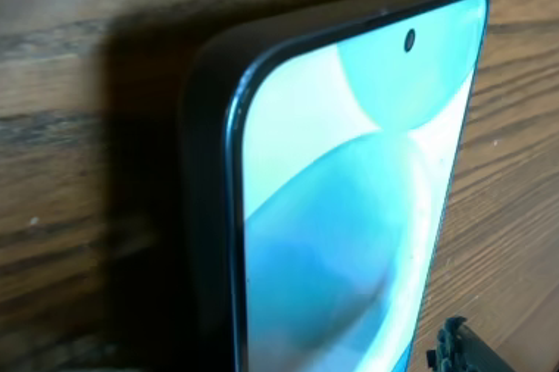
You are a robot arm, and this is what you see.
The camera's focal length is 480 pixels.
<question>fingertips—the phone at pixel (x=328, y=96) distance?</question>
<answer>About 2.2 inches</answer>
